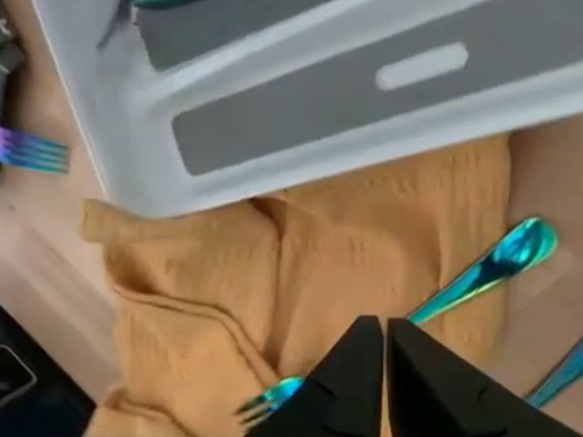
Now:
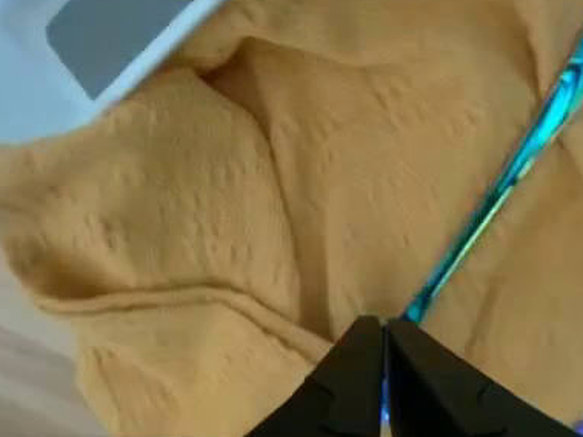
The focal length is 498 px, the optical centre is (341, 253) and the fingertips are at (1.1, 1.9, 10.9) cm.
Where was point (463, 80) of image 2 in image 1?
[396, 265]
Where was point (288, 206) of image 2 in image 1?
[279, 282]
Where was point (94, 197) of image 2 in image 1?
[168, 248]
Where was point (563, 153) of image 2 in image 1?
[440, 323]
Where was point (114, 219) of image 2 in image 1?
[174, 261]
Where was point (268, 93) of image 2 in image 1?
[289, 218]
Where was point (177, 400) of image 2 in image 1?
[171, 364]
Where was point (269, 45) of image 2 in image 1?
[294, 207]
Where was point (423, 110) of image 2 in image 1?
[373, 263]
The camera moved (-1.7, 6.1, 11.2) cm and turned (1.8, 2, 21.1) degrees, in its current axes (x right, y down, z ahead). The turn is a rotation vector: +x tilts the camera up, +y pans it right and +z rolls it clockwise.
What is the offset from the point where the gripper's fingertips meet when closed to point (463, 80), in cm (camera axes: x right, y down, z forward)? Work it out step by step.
Same point in image 1: (396, 265)
Lens distortion: small
Corrected for the turn = (396, 265) rotated by (-1.8, -2, -21.1) degrees = (382, 263)
Disparity in y = 263 - 80 = 183 px
Pixels from centre = 263 - 253 = 10 px
Depth = (focal length * move down - pixels from centre * move ahead) / disparity = (498 * 6.1 - 10 * 11.2) / 183 = (3037.8 - 112) / 183 = 2925.8 / 183 = 16.0 cm
Right of the camera = (x - centre x) * depth / focal length = (463 - 341) * 16.0 / 498 = 3.9 cm
Down from the camera = (y - centre y) * depth / focal length = (80 - 253) * 16.0 / 498 = -5.6 cm
Offset = (right, down, depth) - fingertips = (3.9, -5.6, 16.0) - (1.1, 1.9, 10.9) = (2.8, -7.5, 5.1) cm
Is that point where the fingertips would close? no
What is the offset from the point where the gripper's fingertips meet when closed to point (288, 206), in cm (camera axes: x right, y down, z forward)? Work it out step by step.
Same point in image 1: (279, 282)
Lens distortion: small
Corrected for the turn = (279, 282) rotated by (-1.8, -2, -21.1) degrees = (279, 321)
Disparity in y = 321 - 206 = 115 px
Pixels from centre = 321 - 253 = 68 px
Depth = (focal length * move down - pixels from centre * move ahead) / disparity = (498 * 6.1 - 68 * 11.2) / 115 = (3037.8 - 761.6) / 115 = 2276.2 / 115 = 19.8 cm
Right of the camera = (x - centre x) * depth / focal length = (288 - 341) * 19.8 / 498 = -2.1 cm
Down from the camera = (y - centre y) * depth / focal length = (206 - 253) * 19.8 / 498 = -1.9 cm
Offset = (right, down, depth) - fingertips = (-2.1, -1.9, 19.8) - (1.1, 1.9, 10.9) = (-3.2, -3.8, 8.9) cm
Is that point where the fingertips would close? no
